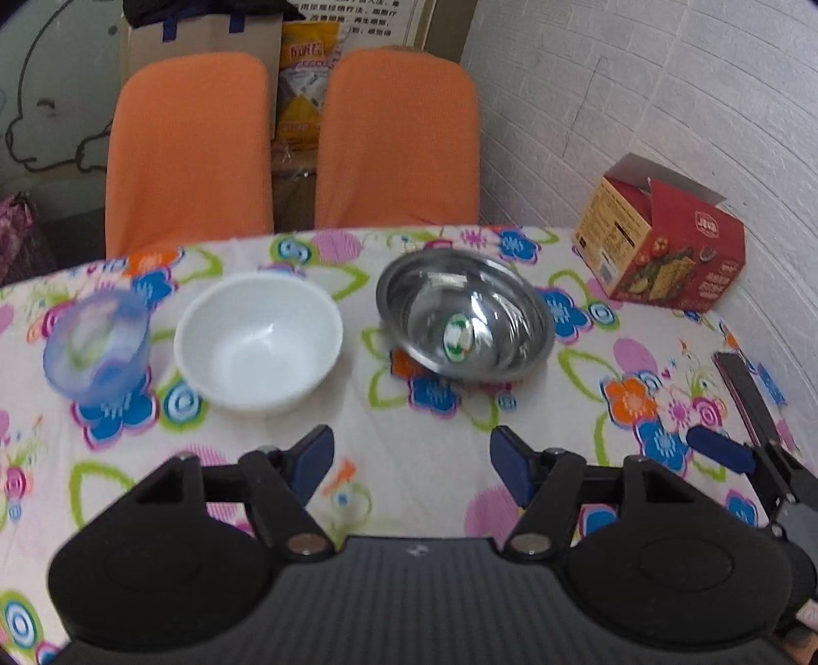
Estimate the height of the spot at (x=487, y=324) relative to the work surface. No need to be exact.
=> About 16 millimetres
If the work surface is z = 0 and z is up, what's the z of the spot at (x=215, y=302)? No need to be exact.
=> About 41 millimetres
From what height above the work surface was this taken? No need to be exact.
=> About 238 millimetres
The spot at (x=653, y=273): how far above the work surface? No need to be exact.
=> About 52 millimetres
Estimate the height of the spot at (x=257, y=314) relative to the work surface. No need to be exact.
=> About 20 millimetres
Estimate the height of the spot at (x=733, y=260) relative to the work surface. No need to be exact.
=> About 108 millimetres
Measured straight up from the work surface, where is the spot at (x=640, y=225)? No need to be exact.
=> About 101 millimetres
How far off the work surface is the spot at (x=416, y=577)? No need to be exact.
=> About 176 millimetres
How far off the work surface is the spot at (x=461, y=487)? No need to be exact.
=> About 0 millimetres
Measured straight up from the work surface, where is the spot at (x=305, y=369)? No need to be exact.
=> About 0 millimetres
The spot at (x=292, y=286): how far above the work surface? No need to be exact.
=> About 43 millimetres
